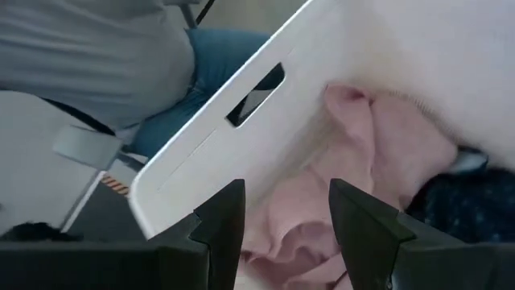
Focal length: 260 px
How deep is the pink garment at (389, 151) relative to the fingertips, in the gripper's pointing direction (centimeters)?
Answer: 16.5 centimeters.
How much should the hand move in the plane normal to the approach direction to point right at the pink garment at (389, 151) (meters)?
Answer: 0.127 meters right, then 0.048 meters down.
